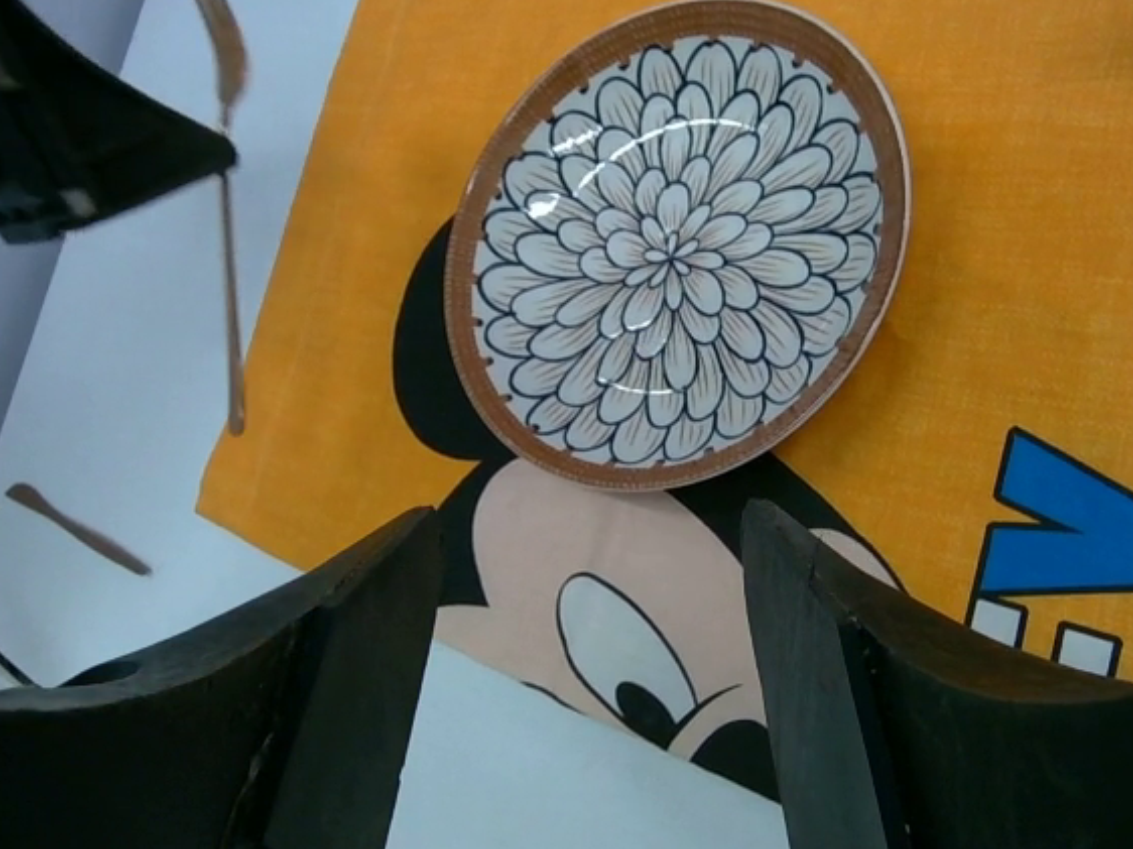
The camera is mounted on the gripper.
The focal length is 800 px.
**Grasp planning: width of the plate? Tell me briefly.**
Approximately 7.9 inches.

